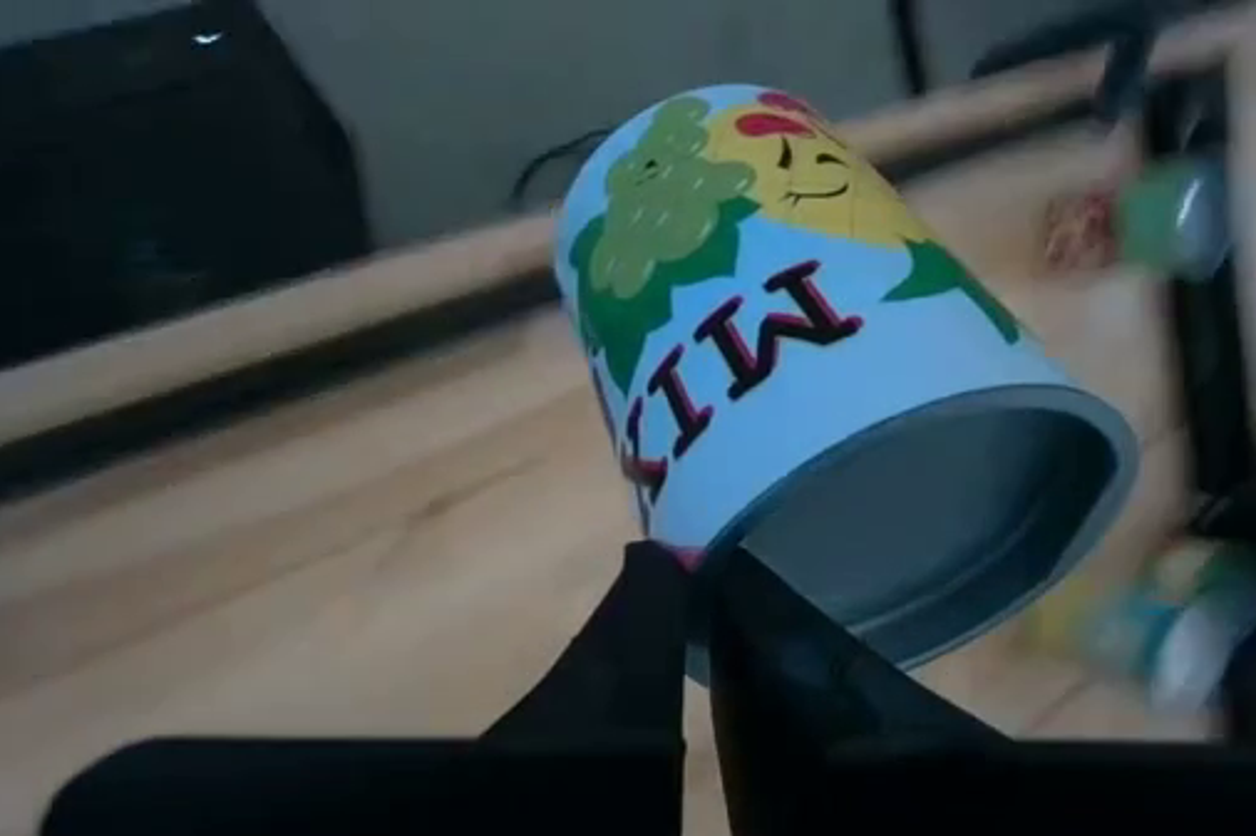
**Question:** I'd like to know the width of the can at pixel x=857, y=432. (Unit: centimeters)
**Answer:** 5.6 centimeters

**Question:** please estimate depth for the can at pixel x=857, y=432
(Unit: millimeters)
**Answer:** 91 millimeters

